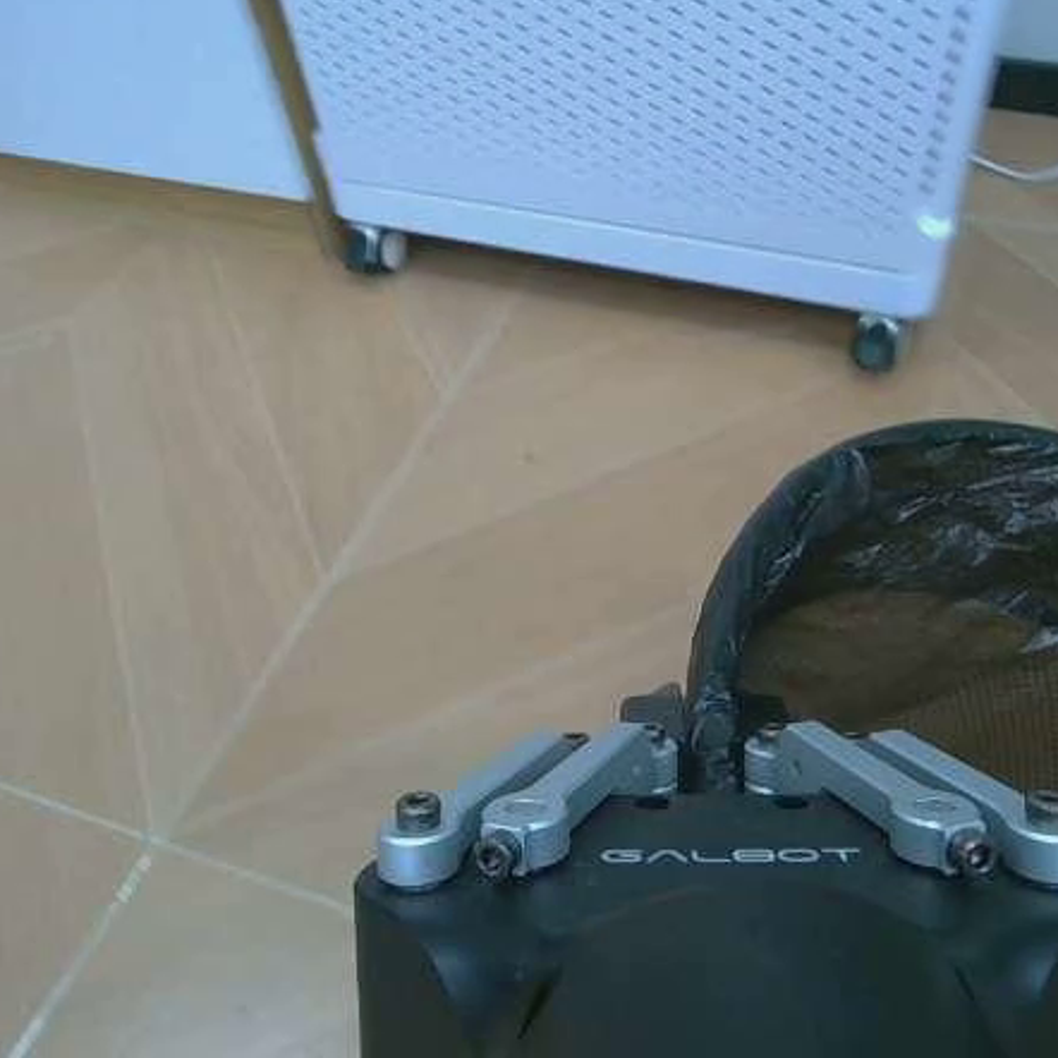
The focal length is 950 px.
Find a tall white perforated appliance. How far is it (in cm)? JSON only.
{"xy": [731, 99], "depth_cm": 67.6}
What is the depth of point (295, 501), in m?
0.73
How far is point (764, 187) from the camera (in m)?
0.72
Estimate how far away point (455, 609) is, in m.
0.66
